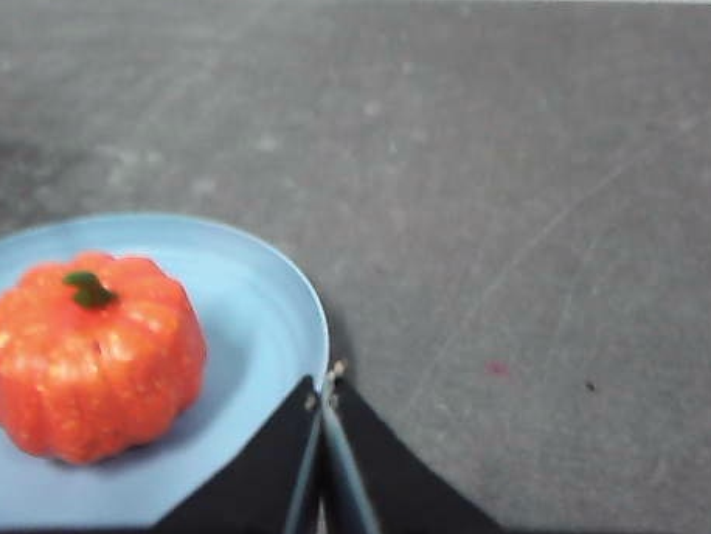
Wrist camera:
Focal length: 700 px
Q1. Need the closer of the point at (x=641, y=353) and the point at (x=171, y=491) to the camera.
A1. point at (x=171, y=491)

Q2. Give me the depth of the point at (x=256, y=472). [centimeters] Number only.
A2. 9.0

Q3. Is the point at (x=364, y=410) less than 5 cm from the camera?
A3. nope

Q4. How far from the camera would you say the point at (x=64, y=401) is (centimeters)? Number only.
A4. 22.8

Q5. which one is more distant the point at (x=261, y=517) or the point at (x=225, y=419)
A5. point at (x=225, y=419)

